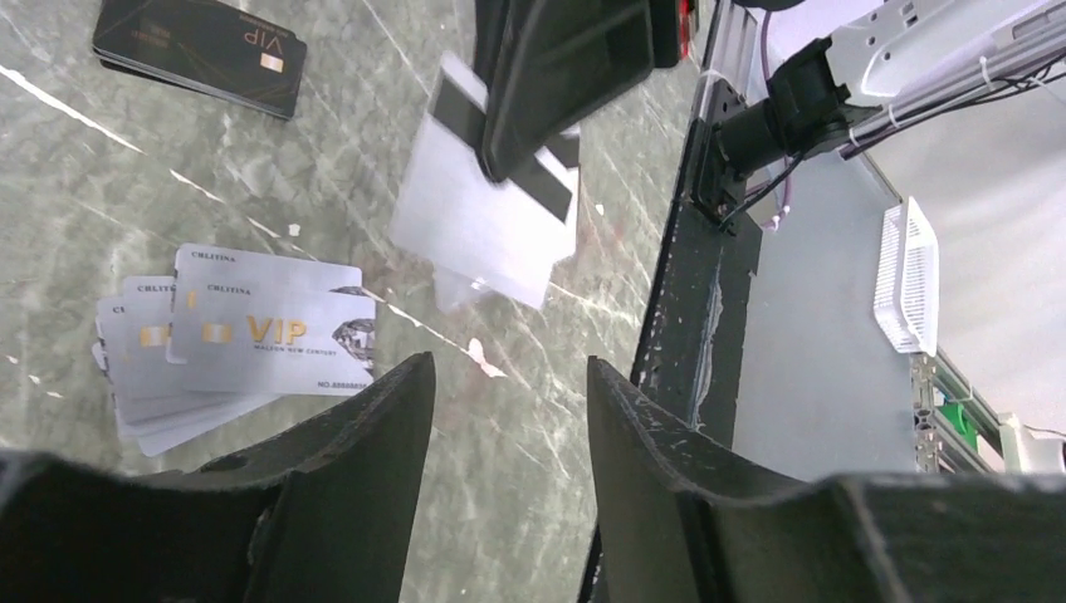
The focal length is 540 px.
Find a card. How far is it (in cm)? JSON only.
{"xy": [287, 338], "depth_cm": 26.6}
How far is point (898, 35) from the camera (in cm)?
41.4
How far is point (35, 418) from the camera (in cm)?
21.2
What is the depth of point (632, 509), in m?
0.08
